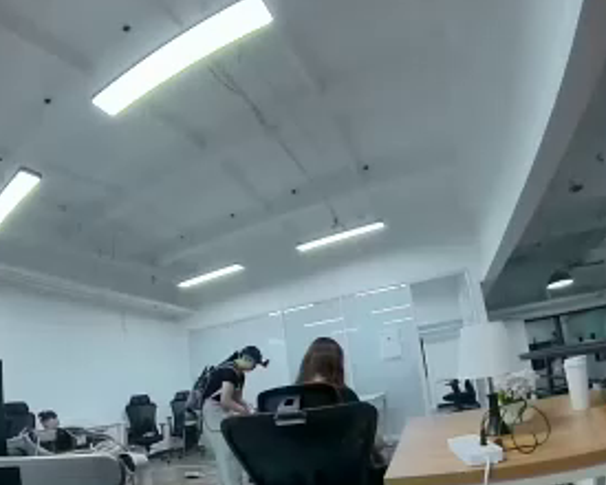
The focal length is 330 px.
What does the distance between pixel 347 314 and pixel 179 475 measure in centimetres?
344.7

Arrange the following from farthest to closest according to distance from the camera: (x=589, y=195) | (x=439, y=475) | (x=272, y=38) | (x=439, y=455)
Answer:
(x=589, y=195) > (x=272, y=38) > (x=439, y=455) > (x=439, y=475)

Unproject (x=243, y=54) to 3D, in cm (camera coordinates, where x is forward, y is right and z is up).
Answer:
(292.0, -51.3, 168.9)

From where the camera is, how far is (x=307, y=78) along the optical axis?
3228 millimetres

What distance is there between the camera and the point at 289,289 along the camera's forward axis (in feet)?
18.69

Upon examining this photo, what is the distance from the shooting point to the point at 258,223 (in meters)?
5.25

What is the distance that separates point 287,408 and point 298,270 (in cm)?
485.7

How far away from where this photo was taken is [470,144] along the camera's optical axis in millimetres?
3541

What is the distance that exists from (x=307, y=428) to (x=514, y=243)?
3.35 meters

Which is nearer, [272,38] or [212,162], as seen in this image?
[272,38]

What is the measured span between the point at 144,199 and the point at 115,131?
1.31 metres

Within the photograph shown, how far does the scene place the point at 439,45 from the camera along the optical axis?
9.531 feet

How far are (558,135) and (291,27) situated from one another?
2177 millimetres

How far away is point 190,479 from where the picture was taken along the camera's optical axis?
3.32 m

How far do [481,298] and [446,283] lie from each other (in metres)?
0.63

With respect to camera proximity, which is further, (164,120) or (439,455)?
(164,120)

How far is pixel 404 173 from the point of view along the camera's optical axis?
15.294ft

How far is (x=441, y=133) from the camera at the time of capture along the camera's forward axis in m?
3.97

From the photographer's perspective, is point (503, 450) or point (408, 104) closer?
point (503, 450)

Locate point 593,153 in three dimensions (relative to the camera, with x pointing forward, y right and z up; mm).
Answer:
(3288, 3350, 1253)

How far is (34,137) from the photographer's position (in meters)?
2.96

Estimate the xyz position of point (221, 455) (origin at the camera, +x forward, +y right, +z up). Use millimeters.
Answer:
(2719, -815, -2015)

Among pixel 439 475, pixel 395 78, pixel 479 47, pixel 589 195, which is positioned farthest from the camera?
pixel 589 195
